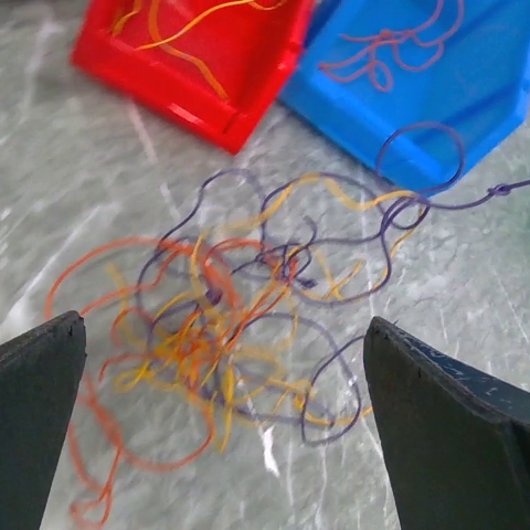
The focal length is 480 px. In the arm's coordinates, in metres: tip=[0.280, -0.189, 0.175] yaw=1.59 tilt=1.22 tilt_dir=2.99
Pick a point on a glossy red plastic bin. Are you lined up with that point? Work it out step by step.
Glossy red plastic bin: pixel (246, 38)
Spot straight below the gripper: (119, 364)
Error right in the image ≈ 0.073 m
Error up in the image ≈ 0.260 m
Image right, in the arm's axes = (cos(yaw), sin(yaw)) = (cos(1.59), sin(1.59)) = (-0.019, 1.000)
Image up, in the arm's axes = (-sin(yaw), cos(yaw)) = (-1.000, -0.019)
Move = error right · image right + error up · image up = 0.073 · (-0.019, 1.000) + 0.260 · (-1.000, -0.019) = (-0.261, 0.068) m
Goal = tip + move = (0.280, -0.189) + (-0.261, 0.068) = (0.019, -0.121) m
Distance to move = √((-0.261)² + 0.068²) = 0.270 m
Lined up (within 0.02 m)? 0.270 ≥ 0.02, so no
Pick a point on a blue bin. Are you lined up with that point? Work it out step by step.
Blue bin: pixel (467, 93)
Spot straight below the gripper: (119, 364)
Error right in the image ≈ 0.249 m
Error up in the image ≈ 0.228 m
Image right, in the arm's axes = (cos(yaw), sin(yaw)) = (cos(1.59), sin(1.59)) = (-0.019, 1.000)
Image up, in the arm's axes = (-sin(yaw), cos(yaw)) = (-1.000, -0.019)
Move = error right · image right + error up · image up = 0.249 · (-0.019, 1.000) + 0.228 · (-1.000, -0.019) = (-0.233, 0.245) m
Goal = tip + move = (0.280, -0.189) + (-0.233, 0.245) = (0.047, 0.056) m
Distance to move = √((-0.233)² + 0.245²) = 0.338 m
Lined up (within 0.02 m)? 0.338 ≥ 0.02, so no
